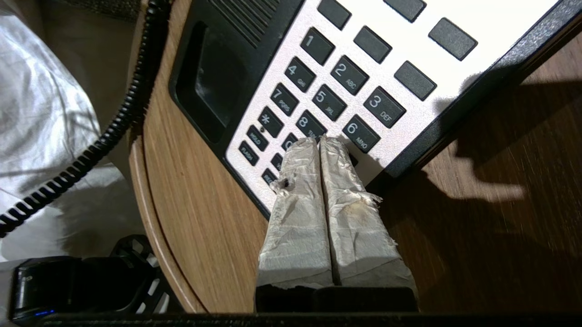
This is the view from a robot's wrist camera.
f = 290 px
Operator: What distance is the point at x=221, y=208 from the camera at (meters)? A rough figure will do. Just the number.
Robot: 0.25
Operator: How far is it from the point at x=192, y=96 over to the point at x=221, y=208 (meters)? A rough figure will do. Just the number.
Robot: 0.10
Operator: is the point at x=172, y=254 more distant from the lens than the point at x=50, y=79
Robot: No
Operator: How far is it from the point at x=50, y=79 over to the point at x=247, y=232 (meters)? A rough figure will do. Just the number.
Robot: 0.34
